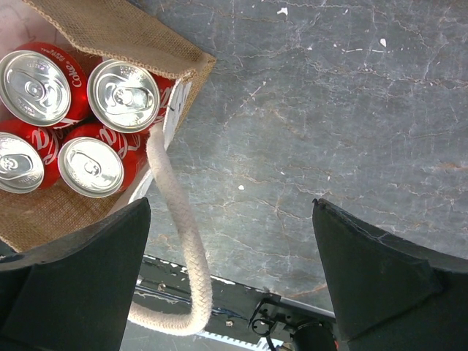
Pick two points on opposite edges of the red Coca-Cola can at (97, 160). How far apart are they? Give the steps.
True size ≈ 6.1 cm
Edge pixels: (62, 150), (137, 172)
Apparent size = √((137 − 62)² + (172 − 150)²) = 78 px
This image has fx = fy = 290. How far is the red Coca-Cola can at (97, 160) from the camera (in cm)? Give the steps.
Depth = focal length × true size ÷ apparent size = 290 × 6.1 ÷ 78 = 22.7 cm
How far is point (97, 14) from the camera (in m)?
0.225
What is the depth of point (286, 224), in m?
0.389
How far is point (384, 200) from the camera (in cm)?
37.4
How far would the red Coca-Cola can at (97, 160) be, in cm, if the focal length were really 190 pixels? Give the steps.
Depth = focal length × true size ÷ apparent size = 190 × 6.1 ÷ 78 = 14.9 cm
